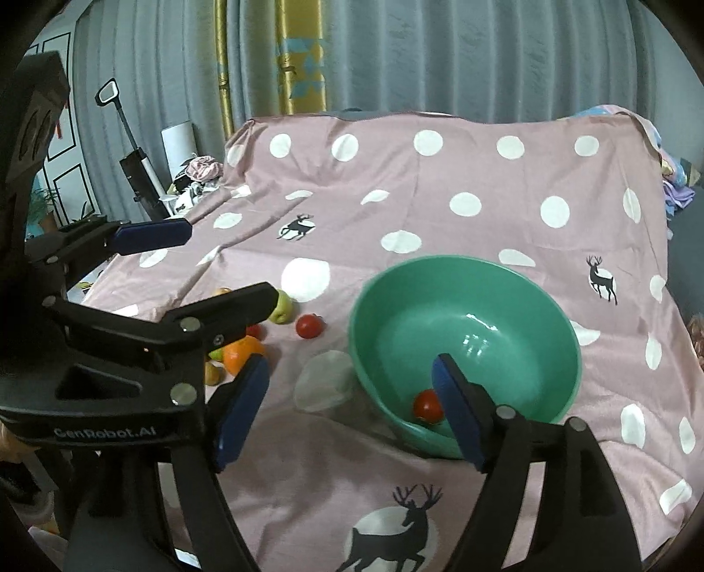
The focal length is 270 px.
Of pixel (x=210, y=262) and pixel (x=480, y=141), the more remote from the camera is pixel (x=480, y=141).
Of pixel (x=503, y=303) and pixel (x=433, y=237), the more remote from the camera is pixel (x=433, y=237).
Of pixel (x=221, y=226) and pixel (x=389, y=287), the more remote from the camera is pixel (x=221, y=226).
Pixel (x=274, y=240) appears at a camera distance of forty-seven centimetres.
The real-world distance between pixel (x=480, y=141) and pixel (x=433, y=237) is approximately thirty centimetres.
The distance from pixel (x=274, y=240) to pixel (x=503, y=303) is thirty-nine centimetres.
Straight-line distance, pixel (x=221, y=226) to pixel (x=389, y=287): forty-four centimetres.
